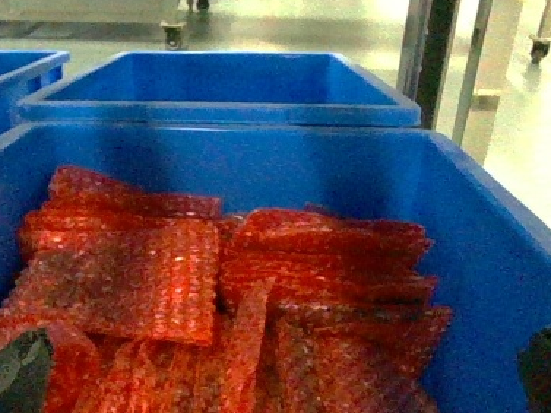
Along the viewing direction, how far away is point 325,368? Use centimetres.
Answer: About 36.2 centimetres.
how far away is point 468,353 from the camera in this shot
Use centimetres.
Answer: The depth is 35.1 centimetres.
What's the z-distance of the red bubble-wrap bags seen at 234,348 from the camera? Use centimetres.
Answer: Somewhere near 33.6 centimetres.
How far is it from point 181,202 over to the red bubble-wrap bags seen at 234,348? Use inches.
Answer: Looks like 6.4 inches.
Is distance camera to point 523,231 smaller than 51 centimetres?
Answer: Yes
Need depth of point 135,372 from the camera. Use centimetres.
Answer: Close to 30.7 centimetres.
